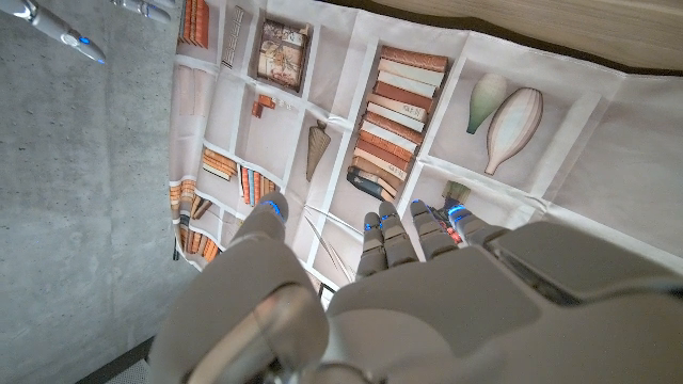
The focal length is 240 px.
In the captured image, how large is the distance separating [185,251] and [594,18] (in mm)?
1140

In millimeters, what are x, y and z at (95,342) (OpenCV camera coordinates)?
(-1084, 561, 1038)

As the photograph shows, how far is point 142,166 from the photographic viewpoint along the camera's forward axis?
891mm

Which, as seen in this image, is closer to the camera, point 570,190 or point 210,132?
point 570,190

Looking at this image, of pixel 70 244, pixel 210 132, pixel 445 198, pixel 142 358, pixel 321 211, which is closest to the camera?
pixel 445 198

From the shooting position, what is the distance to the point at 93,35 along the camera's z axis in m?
0.646

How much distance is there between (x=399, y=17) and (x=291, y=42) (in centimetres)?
24.8

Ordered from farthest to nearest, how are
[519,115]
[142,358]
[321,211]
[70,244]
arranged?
1. [142,358]
2. [70,244]
3. [321,211]
4. [519,115]

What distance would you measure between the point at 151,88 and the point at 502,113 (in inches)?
40.41

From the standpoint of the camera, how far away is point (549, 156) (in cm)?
36.5

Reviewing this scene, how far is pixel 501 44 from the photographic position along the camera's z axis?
35.0cm

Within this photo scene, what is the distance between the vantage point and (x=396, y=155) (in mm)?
464

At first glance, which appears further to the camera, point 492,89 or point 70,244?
point 70,244

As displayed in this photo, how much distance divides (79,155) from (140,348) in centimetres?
100.7

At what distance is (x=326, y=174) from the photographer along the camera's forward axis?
1.812ft

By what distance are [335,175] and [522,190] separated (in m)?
0.349

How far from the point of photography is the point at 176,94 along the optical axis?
2.360 ft

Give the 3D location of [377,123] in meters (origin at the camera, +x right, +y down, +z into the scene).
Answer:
(0.069, -0.149, 0.475)

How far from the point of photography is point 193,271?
4.421 feet

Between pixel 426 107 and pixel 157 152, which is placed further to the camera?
pixel 157 152

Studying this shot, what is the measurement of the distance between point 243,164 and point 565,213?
71.3cm

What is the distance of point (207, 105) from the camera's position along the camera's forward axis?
0.704m

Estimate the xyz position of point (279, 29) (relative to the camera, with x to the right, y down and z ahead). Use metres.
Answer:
(-0.145, -0.367, 0.541)
